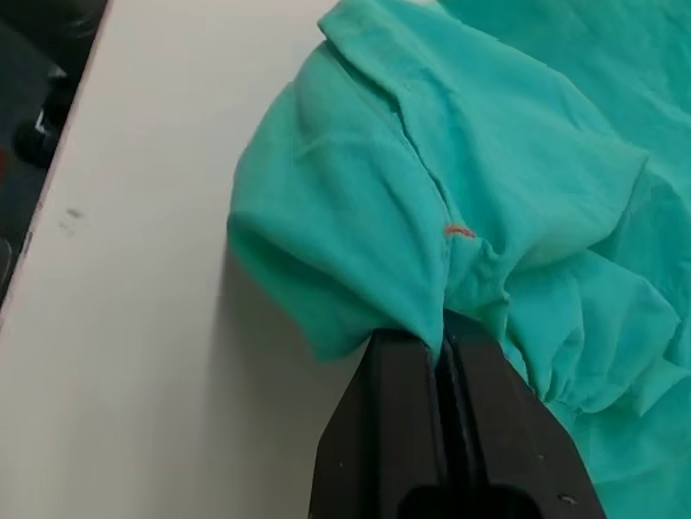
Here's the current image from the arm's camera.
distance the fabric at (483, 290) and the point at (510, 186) 2.5cm
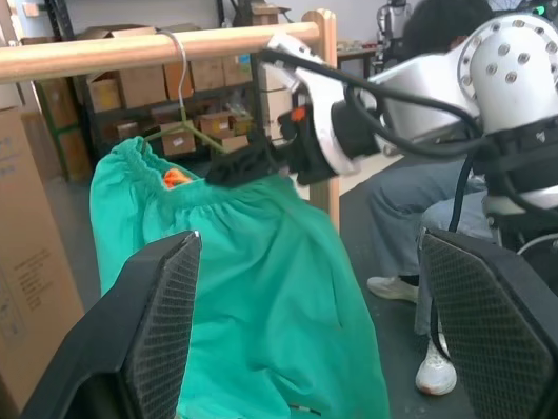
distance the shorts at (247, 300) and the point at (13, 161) 93.6cm
